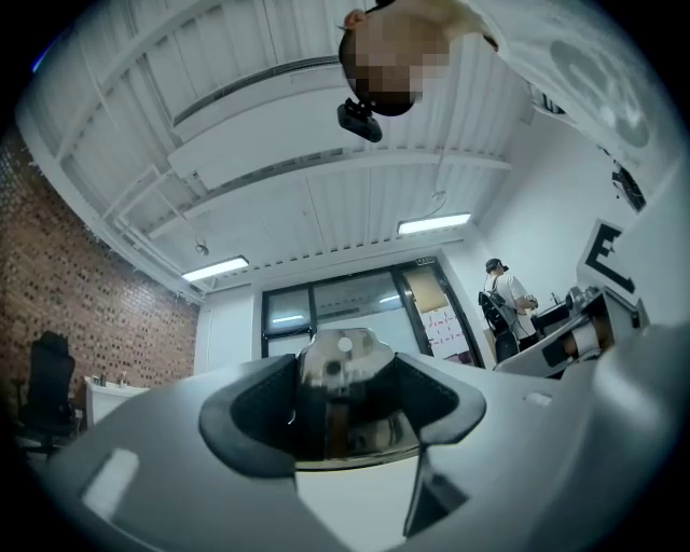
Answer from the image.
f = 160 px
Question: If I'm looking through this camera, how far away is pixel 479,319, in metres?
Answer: 2.07 m

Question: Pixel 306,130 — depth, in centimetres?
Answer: 98 cm

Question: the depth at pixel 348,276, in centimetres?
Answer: 308 cm

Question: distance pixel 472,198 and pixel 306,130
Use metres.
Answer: 2.66 m

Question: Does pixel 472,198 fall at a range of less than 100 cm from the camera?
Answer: no

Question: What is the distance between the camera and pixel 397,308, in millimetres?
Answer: 2684 mm

